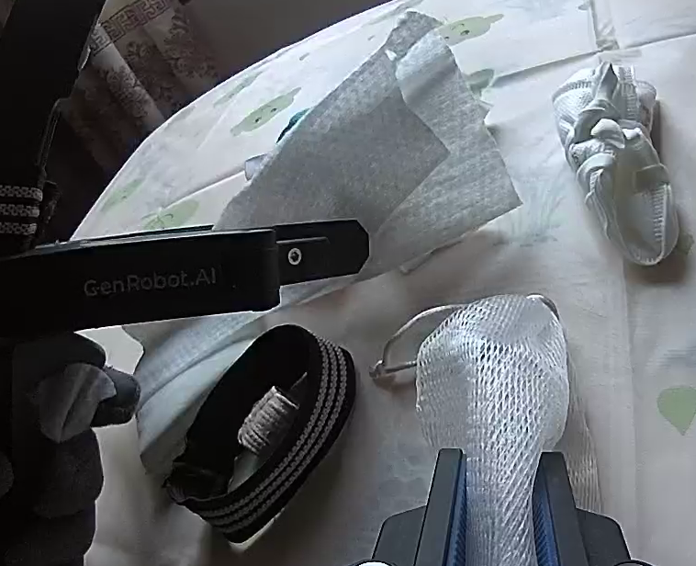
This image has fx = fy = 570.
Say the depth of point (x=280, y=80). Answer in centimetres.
48.8 cm
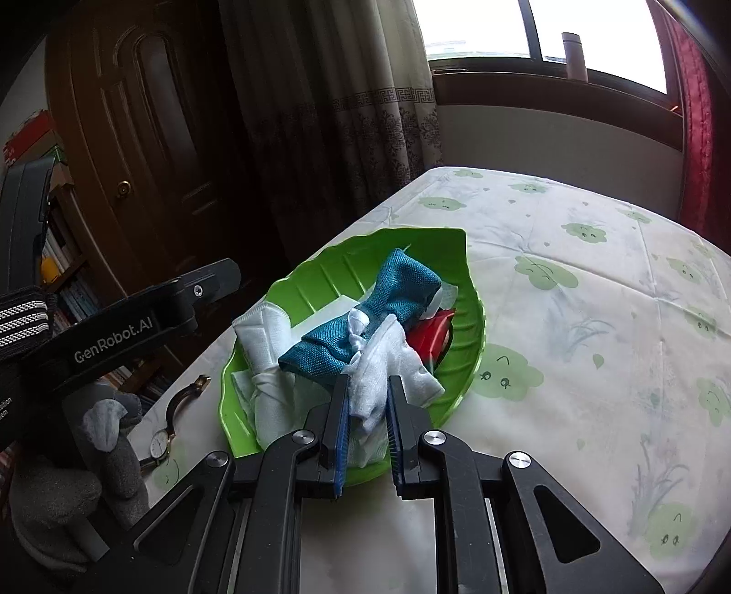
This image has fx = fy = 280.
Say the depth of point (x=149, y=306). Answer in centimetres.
7.8 cm
